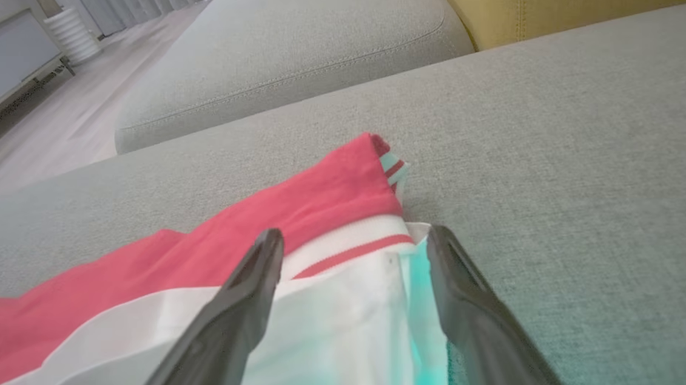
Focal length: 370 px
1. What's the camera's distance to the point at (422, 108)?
24.5 cm
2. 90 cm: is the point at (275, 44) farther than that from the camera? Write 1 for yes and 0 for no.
0
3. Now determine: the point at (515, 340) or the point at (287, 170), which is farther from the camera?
The point at (287, 170)
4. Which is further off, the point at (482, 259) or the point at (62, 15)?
The point at (62, 15)
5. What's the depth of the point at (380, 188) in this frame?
14.1 cm
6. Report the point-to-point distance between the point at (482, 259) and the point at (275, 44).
47.5 cm
